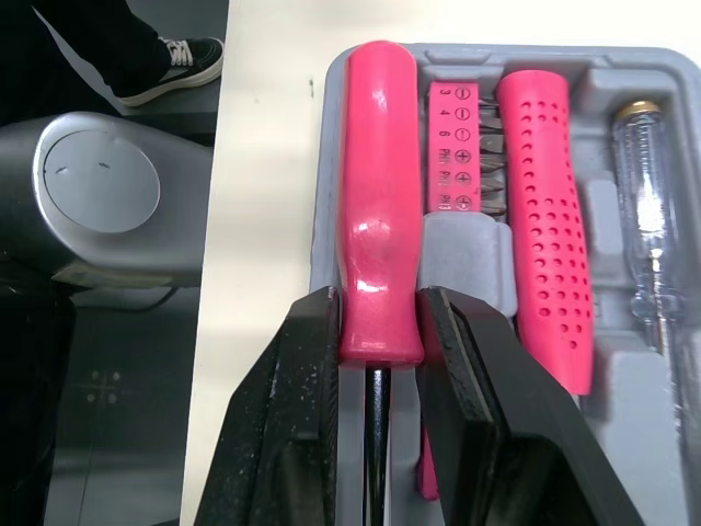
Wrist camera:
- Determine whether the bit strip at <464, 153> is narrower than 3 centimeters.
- Yes
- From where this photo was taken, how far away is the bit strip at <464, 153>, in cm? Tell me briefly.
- Roughly 13.1 centimeters.
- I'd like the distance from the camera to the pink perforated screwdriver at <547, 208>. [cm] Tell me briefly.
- I'd say 12.2 centimeters.
